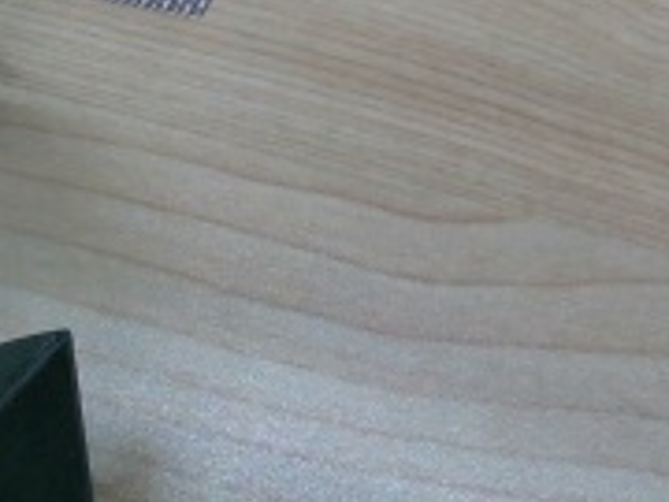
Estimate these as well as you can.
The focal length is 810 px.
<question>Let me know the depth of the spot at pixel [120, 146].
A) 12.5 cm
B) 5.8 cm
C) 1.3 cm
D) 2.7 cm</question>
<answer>A</answer>
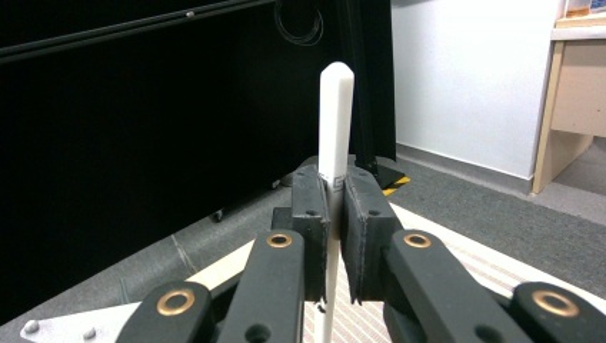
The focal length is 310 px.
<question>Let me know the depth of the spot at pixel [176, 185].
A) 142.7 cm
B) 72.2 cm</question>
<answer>A</answer>
